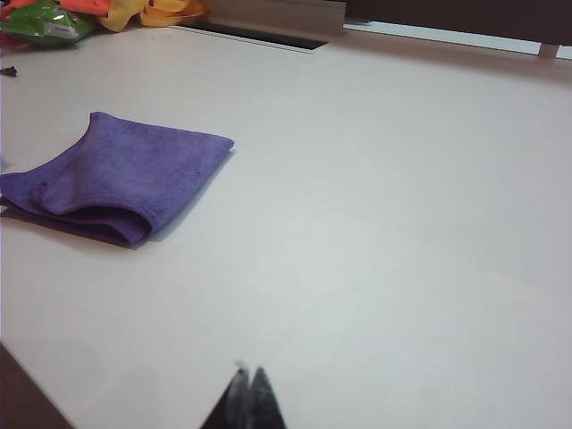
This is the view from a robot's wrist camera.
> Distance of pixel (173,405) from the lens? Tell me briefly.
0.205 metres or so.
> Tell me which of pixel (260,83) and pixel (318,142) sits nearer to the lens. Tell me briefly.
Going with pixel (318,142).
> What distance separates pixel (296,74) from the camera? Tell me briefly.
The camera is 0.584 metres from pixel (296,74).
